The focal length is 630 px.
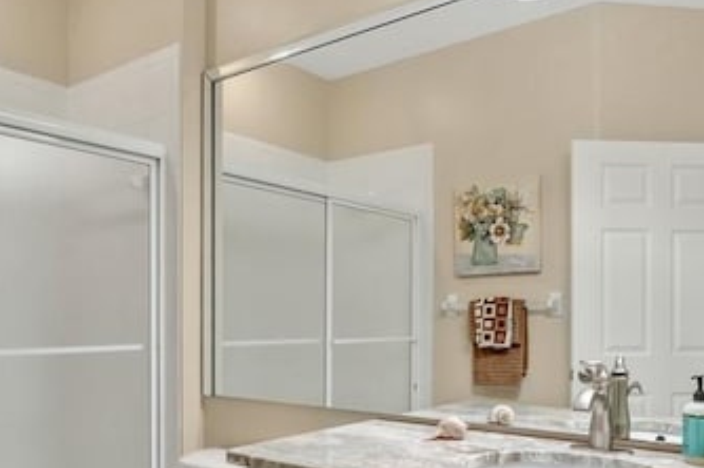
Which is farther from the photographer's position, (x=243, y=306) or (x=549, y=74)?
(x=243, y=306)

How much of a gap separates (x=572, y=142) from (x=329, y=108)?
2.78 ft

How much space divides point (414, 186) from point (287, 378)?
32.5 inches

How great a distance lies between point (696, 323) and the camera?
1.33 metres

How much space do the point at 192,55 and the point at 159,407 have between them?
1317 millimetres

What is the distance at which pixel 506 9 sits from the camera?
1707mm

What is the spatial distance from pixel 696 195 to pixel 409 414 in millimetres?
937

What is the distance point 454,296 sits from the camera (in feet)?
5.58

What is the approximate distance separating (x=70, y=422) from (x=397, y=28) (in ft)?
5.41

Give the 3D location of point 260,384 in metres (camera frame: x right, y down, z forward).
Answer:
(-0.33, 0.55, 2.26)

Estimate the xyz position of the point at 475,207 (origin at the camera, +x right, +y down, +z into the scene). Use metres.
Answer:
(0.33, -0.07, 1.68)

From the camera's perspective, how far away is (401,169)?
1.87 meters

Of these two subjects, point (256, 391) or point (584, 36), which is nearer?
point (584, 36)

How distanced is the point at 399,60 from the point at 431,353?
0.87 m

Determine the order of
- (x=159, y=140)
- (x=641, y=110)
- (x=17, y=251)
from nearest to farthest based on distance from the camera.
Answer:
(x=641, y=110), (x=17, y=251), (x=159, y=140)

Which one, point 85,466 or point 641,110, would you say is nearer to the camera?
point 641,110

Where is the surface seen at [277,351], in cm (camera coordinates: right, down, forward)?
(-26, 42, 222)

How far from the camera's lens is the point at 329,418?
2.01m

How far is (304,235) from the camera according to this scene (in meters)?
2.19

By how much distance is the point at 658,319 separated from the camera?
4.51 ft

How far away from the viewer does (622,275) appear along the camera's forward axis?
1425mm

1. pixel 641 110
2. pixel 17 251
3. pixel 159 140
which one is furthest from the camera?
pixel 159 140

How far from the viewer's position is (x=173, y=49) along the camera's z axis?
2.52 metres
